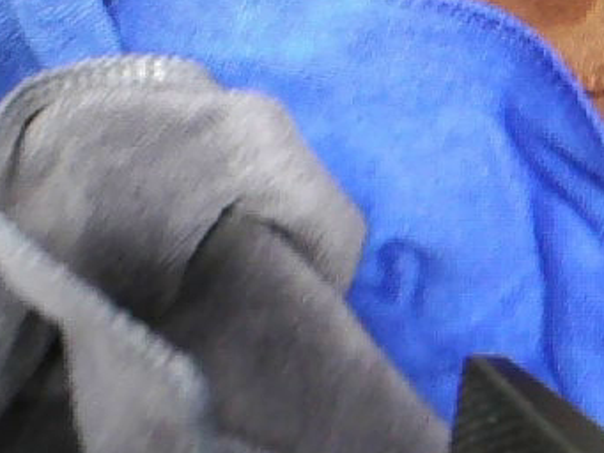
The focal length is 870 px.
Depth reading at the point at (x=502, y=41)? 22.4 centimetres.
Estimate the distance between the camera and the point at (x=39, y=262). 14.0 centimetres.
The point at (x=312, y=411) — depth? 18.9 centimetres.
